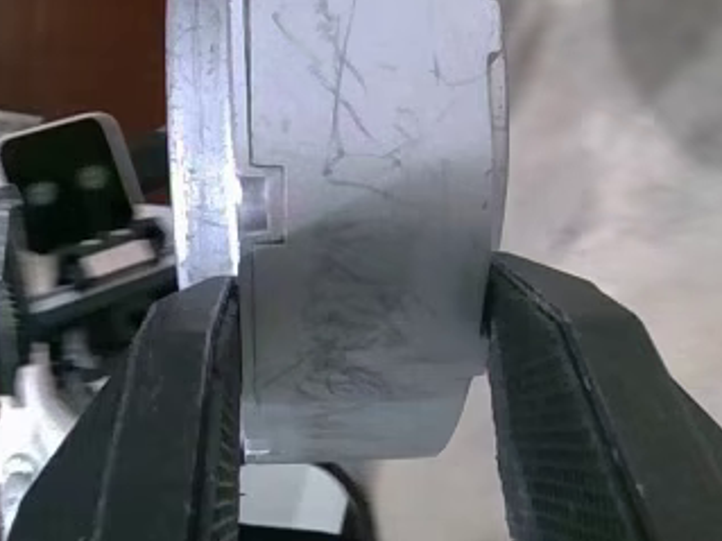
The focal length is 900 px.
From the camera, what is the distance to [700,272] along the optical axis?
20.5 centimetres

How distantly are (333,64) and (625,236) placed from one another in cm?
15.3

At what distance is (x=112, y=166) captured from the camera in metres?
0.277

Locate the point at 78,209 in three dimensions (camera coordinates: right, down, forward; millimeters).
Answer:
(-88, -19, 271)

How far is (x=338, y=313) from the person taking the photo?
0.098m

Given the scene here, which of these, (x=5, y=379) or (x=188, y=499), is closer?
(x=188, y=499)

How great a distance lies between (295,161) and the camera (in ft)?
0.300

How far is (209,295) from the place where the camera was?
8.9cm

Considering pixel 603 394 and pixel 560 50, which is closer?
pixel 603 394

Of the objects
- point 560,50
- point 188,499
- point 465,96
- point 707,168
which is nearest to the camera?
point 188,499

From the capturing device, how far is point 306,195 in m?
0.092

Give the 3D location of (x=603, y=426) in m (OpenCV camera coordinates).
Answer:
(0.018, 0.012, 0.071)

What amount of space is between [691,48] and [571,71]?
1.78 inches

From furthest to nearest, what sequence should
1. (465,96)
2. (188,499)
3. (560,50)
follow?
(560,50) > (465,96) > (188,499)

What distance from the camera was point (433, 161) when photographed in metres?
0.094

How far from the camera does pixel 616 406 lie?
0.236 feet

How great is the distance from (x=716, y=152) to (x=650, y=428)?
0.487ft

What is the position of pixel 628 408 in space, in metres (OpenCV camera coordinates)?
(0.020, 0.011, 0.072)

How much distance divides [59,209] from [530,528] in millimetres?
216

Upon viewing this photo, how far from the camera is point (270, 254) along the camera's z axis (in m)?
0.094

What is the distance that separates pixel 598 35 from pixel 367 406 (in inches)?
6.61

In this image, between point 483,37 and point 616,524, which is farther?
point 483,37
